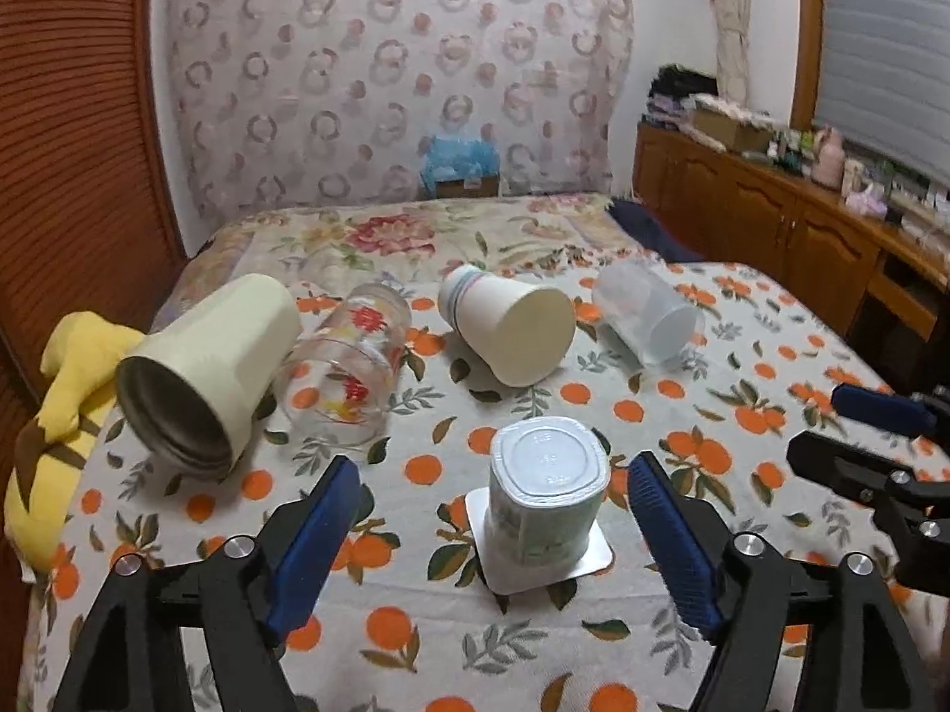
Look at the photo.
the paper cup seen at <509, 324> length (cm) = 9.8
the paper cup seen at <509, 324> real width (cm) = 5.8
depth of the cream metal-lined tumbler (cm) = 18.5
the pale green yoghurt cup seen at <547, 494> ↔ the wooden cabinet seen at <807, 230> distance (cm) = 152.1
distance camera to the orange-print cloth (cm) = 14.1
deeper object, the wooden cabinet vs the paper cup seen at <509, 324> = wooden cabinet
